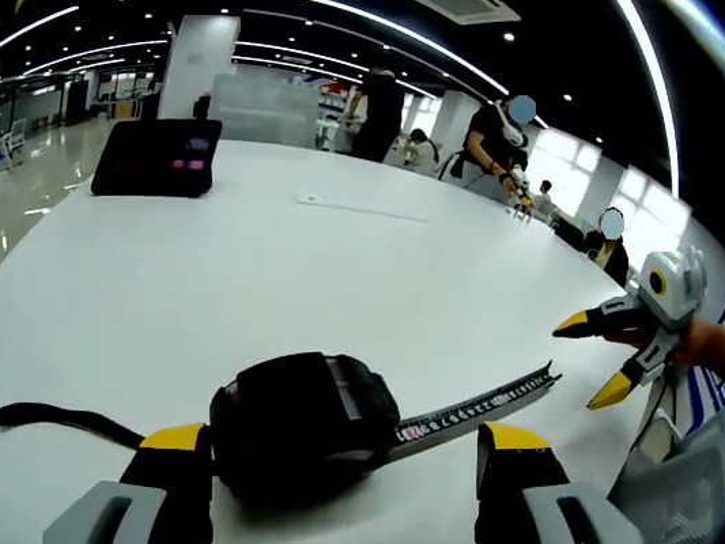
Input: If I'm looking through this camera, how far away is the surface at (x=170, y=352)?
A: 0.375 metres
B: 0.172 metres
C: 0.554 metres
D: 0.254 metres
Output: B: 0.172 metres
Input: Could you tell me how far apart the surface at (x=216, y=82) and the surface at (x=593, y=275) really are?
A: 1.745 metres
B: 5.268 metres
C: 3.032 metres
Output: A: 1.745 metres
Input: Relative to the camera, is the surface at (x=216, y=82) farther off than the surface at (x=332, y=301)?
A: No
B: Yes
Output: B: Yes
Input: Is the surface at (x=123, y=386) more distant from the camera than 0.09 metres?
A: Yes
B: No
Output: A: Yes
Input: Can you tell how far the surface at (x=265, y=123) is from the camera?
A: 2.352 metres
B: 1.533 metres
C: 1.000 metres
Output: C: 1.000 metres
Input: Distance between the surface at (x=332, y=301) and the surface at (x=123, y=386) please
A: 0.134 metres
B: 0.207 metres
C: 0.086 metres
D: 0.056 metres
Output: B: 0.207 metres
Input: In this picture, how far from the camera is the surface at (x=593, y=275)?
A: 0.980 metres
B: 0.518 metres
Output: A: 0.980 metres
Input: What is the distance between the camera and the surface at (x=445, y=483)?
A: 0.150 metres
B: 0.077 metres
Output: A: 0.150 metres
